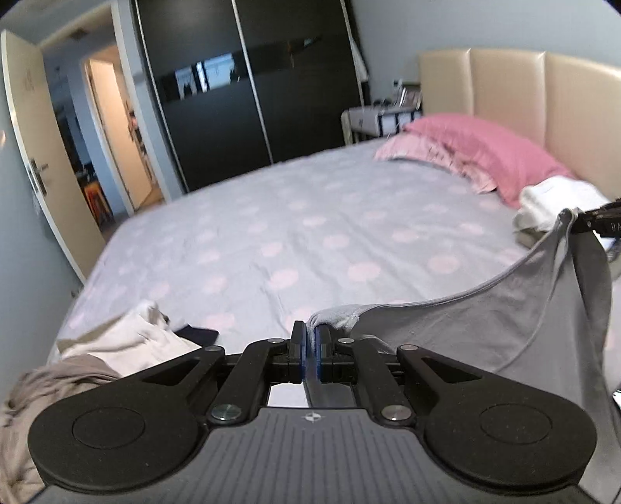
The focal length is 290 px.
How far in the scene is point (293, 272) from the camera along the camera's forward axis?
2.243 ft

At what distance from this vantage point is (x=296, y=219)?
0.90m

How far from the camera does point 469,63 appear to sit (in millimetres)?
1072

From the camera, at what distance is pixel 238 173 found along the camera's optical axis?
2.25m

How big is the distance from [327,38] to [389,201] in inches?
76.68

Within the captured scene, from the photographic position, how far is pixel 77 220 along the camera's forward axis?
163.2 centimetres

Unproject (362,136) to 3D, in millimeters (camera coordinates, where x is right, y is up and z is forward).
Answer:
(361, 921, 1941)

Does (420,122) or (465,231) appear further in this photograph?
(420,122)

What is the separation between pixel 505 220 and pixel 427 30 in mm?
1488

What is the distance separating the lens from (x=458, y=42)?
113.4cm

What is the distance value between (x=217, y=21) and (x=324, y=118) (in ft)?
4.09

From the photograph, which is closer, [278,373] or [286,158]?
[278,373]

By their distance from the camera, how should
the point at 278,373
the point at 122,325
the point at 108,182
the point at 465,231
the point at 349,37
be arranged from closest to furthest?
1. the point at 278,373
2. the point at 122,325
3. the point at 465,231
4. the point at 349,37
5. the point at 108,182

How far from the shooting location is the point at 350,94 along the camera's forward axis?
2.18 m

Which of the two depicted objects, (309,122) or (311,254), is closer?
(311,254)

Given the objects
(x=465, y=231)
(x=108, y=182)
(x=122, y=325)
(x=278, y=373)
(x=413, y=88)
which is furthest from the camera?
(x=108, y=182)

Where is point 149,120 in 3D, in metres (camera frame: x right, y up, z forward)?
(-1.236, 1.090, 1.757)

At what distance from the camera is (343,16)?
1.80m

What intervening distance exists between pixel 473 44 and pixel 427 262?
140.0 centimetres

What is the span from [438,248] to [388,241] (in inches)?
5.08

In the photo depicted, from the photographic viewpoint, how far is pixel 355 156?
1.34 meters

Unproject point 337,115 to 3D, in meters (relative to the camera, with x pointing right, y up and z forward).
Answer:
(0.212, 1.266, 2.245)

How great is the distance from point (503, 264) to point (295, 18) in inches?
93.01
